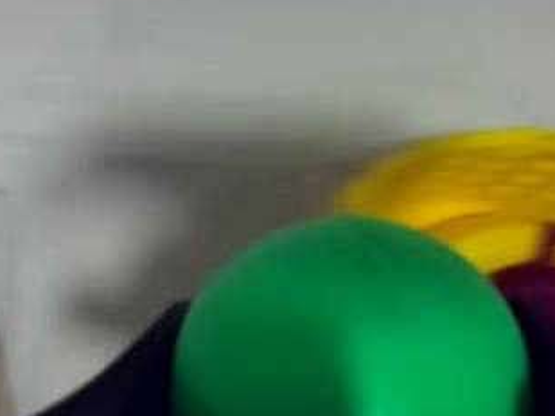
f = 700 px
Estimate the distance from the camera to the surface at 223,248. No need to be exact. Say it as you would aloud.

Thirty-six centimetres

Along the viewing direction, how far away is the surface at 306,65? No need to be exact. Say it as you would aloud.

Thirty-eight centimetres

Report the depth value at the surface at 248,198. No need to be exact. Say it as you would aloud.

Thirty-seven centimetres

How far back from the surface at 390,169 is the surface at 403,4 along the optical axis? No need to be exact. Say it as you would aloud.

Twelve centimetres

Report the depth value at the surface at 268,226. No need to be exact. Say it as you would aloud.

Thirty-seven centimetres

